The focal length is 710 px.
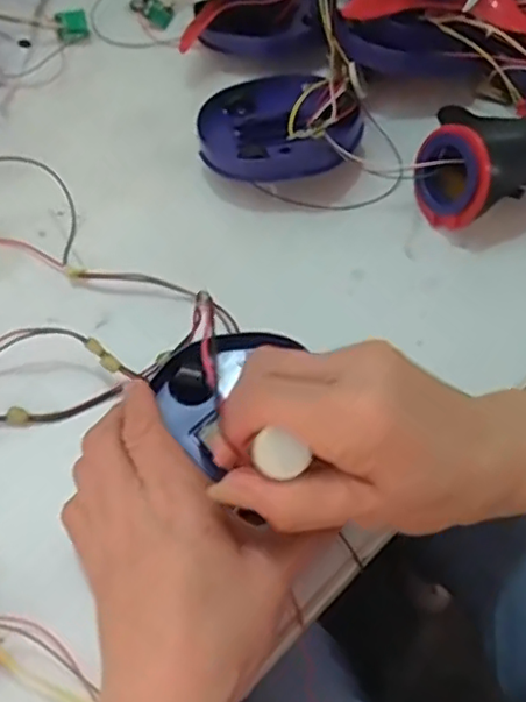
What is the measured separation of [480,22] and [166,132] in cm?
23.3

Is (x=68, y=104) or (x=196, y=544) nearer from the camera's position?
(x=196, y=544)

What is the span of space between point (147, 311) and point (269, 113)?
17.4 centimetres

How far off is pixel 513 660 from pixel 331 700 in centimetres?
13.2

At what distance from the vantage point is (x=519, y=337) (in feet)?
1.332

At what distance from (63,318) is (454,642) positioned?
747 mm

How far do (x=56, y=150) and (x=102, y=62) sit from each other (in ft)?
0.322

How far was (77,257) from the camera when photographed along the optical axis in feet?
1.445

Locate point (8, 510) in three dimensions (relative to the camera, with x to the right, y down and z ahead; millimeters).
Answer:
(-122, 76, 357)

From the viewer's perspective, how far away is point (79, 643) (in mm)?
323

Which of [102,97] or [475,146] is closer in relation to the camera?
[475,146]

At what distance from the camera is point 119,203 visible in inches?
18.07

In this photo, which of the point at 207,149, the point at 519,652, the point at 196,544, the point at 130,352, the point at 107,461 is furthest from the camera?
the point at 519,652

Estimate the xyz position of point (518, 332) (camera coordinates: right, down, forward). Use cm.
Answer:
(14.9, -1.1, 40.9)

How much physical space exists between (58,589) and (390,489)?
0.164m

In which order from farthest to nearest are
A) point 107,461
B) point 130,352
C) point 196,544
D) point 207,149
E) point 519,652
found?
point 519,652 > point 207,149 > point 130,352 > point 107,461 > point 196,544

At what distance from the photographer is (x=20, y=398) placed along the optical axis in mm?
388

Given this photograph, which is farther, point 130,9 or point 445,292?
point 130,9

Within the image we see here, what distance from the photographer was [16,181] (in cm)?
46.7

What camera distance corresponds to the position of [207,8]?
506 millimetres

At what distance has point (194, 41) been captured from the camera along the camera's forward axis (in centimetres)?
51.5

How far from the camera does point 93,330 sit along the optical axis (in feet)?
1.363

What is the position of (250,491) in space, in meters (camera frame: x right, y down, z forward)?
(-0.004, 0.052, 0.273)
